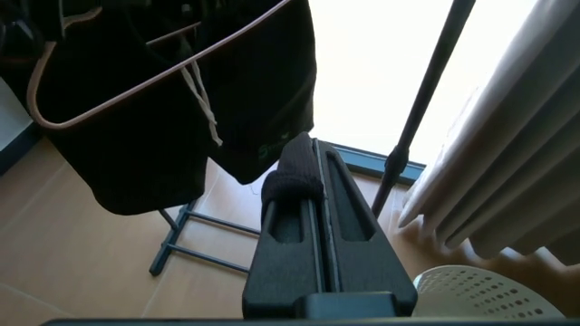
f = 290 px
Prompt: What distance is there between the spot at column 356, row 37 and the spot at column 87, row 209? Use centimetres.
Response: 142.8 centimetres

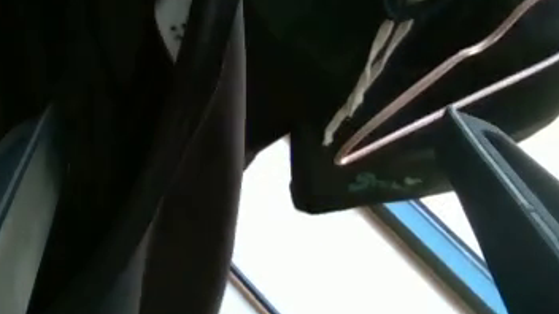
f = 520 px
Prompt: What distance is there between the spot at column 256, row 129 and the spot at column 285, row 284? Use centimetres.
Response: 78.9 centimetres

